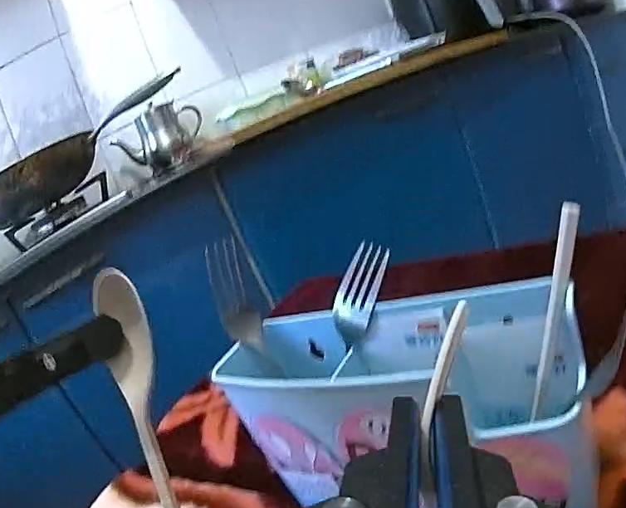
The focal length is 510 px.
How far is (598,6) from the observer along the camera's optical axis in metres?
1.108

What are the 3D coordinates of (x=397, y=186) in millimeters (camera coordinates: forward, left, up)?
(903, -149, 122)

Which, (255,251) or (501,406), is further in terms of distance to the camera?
(255,251)

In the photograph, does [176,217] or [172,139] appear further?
[172,139]

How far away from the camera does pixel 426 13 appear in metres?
1.111

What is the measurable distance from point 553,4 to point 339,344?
4.115 ft

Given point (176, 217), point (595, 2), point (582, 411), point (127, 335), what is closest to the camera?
point (582, 411)

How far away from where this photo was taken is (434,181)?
93.0cm

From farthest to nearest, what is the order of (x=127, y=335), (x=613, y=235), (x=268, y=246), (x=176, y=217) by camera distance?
(x=268, y=246), (x=176, y=217), (x=613, y=235), (x=127, y=335)

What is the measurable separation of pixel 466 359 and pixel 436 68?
769 millimetres

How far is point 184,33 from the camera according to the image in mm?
1194

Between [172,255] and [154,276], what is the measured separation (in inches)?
1.68

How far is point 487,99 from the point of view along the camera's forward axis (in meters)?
0.951

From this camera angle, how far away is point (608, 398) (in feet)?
0.842

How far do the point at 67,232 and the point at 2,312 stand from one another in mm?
164

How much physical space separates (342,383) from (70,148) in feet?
2.693

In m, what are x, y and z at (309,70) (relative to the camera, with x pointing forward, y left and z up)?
(1.255, 0.024, 0.471)

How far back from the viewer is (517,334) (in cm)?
23.3

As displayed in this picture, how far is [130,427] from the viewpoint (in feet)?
2.546

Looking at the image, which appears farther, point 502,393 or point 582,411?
point 502,393

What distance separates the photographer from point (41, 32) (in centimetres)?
105.8

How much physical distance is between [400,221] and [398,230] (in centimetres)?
1.7

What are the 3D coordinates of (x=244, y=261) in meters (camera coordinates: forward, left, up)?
(0.817, 0.111, -0.011)
